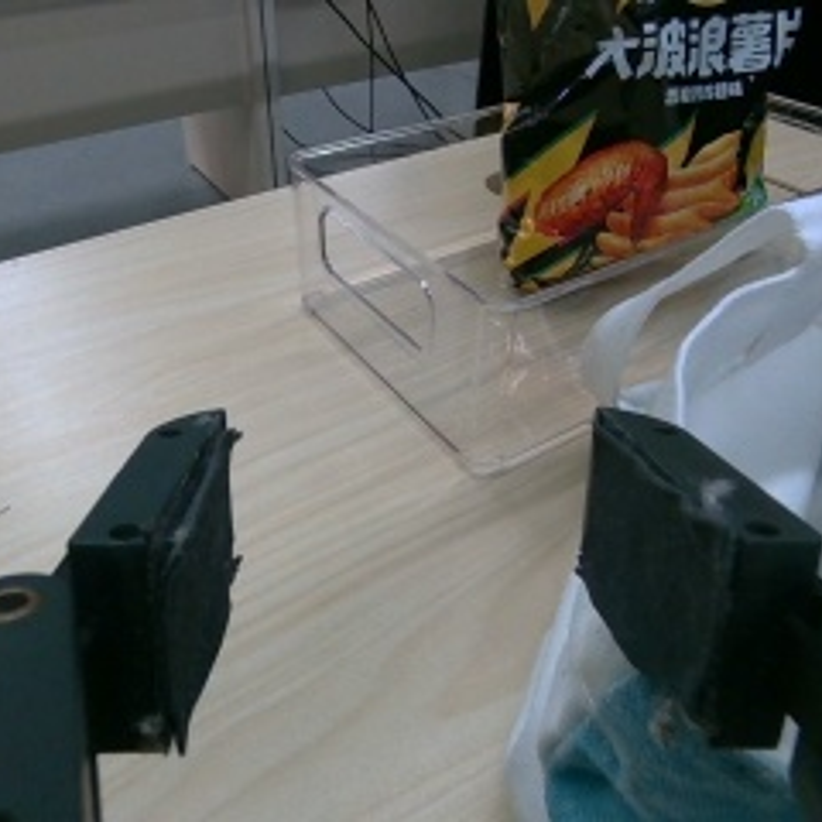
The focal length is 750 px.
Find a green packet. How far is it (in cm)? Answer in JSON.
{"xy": [638, 77], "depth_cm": 30.0}
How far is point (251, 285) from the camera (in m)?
0.403
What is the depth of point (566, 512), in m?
0.278
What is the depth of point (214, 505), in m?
0.088
